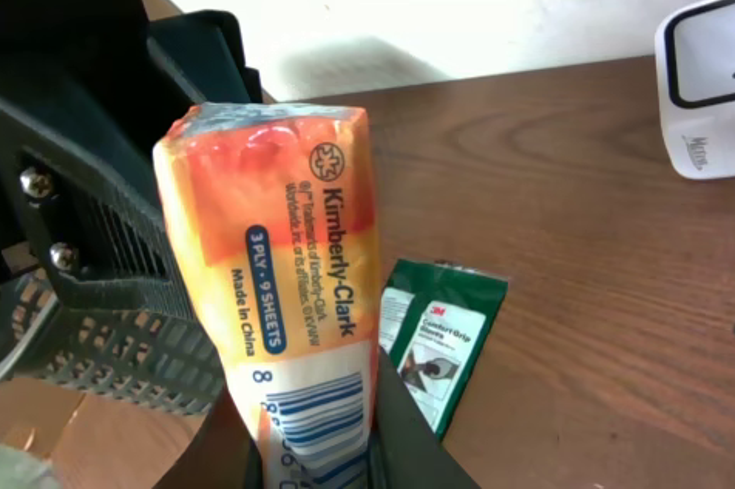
the white barcode scanner lateral displacement: 31 centimetres to the right
